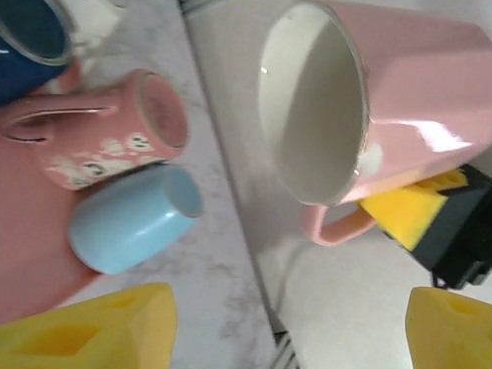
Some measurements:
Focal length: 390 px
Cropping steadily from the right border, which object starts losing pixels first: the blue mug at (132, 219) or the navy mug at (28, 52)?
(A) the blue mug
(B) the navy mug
A

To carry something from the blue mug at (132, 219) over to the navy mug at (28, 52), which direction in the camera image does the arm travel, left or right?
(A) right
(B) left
B

